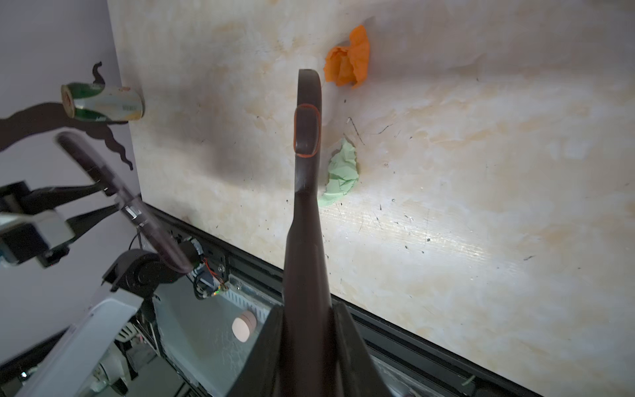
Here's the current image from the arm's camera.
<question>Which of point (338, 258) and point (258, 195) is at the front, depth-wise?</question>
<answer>Going with point (338, 258).</answer>
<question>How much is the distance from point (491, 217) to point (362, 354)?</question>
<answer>Roughly 21.5 centimetres.</answer>
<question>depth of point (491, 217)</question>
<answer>Its depth is about 21.0 centimetres.</answer>
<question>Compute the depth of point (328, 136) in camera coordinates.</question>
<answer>That's 27.9 centimetres.</answer>
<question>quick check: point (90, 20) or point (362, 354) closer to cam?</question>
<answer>Point (362, 354) is nearer.</answer>
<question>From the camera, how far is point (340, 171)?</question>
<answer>Its depth is about 28.1 centimetres.</answer>
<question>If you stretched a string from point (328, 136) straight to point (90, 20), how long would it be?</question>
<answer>Around 64.9 centimetres, point to point.</answer>
